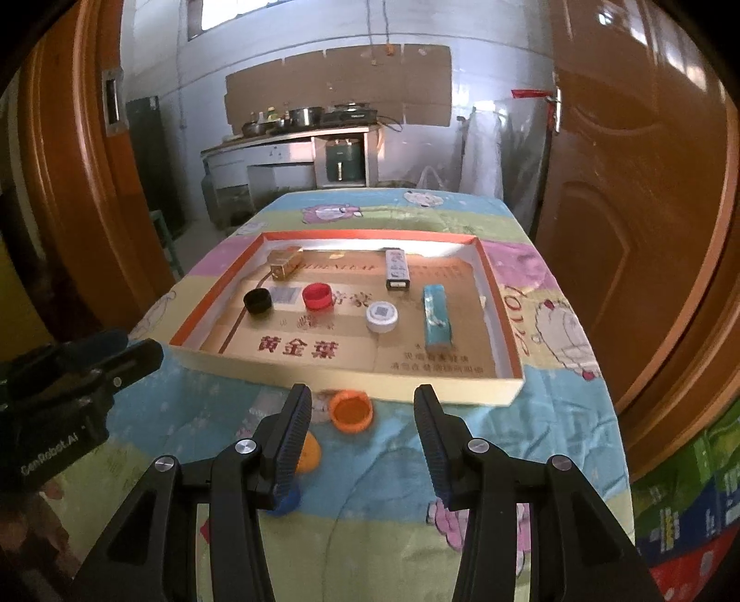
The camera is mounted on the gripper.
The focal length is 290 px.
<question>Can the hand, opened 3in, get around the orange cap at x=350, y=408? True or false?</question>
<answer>True.</answer>
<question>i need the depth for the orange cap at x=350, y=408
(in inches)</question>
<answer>It's roughly 7.7in from the lens.</answer>
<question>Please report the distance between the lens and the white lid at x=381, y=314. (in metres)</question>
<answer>The white lid at x=381, y=314 sits about 0.258m away.</answer>
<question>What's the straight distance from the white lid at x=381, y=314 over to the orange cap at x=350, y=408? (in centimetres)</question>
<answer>9.5cm or so.</answer>
